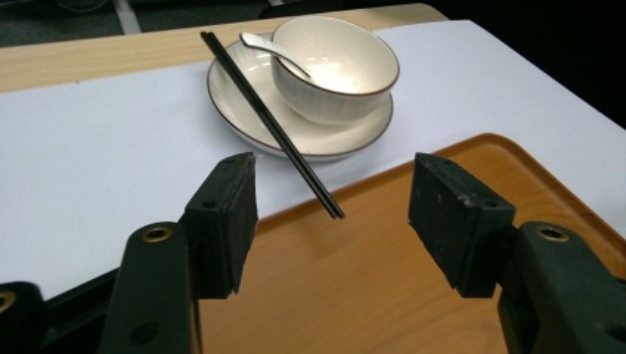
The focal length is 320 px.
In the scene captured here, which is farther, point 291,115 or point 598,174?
point 598,174

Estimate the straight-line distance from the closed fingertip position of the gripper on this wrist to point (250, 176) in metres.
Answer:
0.032

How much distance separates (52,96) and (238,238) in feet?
0.963

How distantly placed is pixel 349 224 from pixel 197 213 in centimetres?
19.3

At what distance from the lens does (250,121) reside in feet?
0.959

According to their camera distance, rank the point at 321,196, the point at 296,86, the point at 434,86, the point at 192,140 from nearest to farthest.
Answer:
the point at 321,196, the point at 296,86, the point at 192,140, the point at 434,86

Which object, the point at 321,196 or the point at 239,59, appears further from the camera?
the point at 239,59

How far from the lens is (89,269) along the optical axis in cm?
20.1

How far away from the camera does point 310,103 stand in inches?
10.24

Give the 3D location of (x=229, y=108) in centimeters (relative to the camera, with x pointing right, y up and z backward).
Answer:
(-7.6, 6.2, -29.0)

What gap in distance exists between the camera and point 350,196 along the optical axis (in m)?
0.270

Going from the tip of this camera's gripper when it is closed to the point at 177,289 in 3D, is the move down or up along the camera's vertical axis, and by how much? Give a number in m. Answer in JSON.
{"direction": "down", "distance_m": 0.018}

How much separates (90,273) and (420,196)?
207 millimetres

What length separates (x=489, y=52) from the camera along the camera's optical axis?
1.625ft

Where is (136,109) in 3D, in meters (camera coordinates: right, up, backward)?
(-0.158, 0.060, -0.285)

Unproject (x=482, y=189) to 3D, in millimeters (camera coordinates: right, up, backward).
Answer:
(44, -3, -83)

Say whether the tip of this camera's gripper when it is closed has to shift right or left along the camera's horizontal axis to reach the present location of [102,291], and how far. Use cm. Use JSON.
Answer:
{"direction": "left", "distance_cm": 5.5}

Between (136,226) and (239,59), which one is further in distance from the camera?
(239,59)

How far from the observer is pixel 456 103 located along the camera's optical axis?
39.2cm

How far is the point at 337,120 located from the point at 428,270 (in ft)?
0.465

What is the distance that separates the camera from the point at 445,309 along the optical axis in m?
0.230

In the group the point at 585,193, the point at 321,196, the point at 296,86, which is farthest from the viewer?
the point at 585,193

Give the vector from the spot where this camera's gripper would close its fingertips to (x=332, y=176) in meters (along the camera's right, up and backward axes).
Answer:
(0.008, 0.003, -0.175)

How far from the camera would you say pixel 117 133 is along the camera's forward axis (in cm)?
26.6

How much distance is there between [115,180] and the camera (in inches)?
9.47

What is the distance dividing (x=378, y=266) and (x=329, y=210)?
0.058 meters

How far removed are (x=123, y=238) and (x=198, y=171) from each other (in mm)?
73
